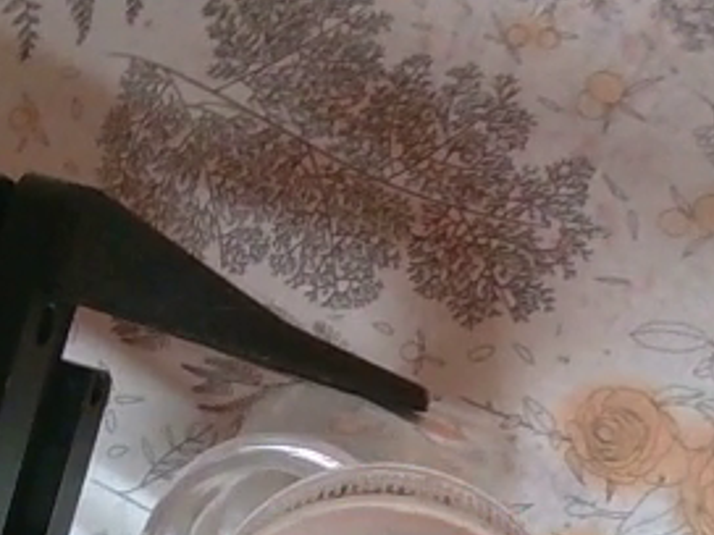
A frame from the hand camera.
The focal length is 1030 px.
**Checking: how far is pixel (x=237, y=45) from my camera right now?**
Around 322 mm

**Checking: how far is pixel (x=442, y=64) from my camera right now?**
Around 309 mm

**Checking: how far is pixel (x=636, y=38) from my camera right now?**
Around 300 mm

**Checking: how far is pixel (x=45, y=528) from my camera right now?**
Around 223 mm

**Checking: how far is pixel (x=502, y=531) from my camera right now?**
Around 89 mm

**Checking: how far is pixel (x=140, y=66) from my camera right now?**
Around 327 mm

